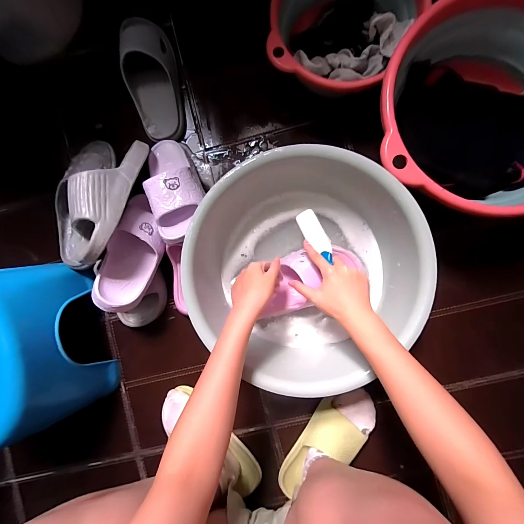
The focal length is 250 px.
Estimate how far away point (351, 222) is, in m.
0.390
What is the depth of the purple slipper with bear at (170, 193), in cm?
48.9
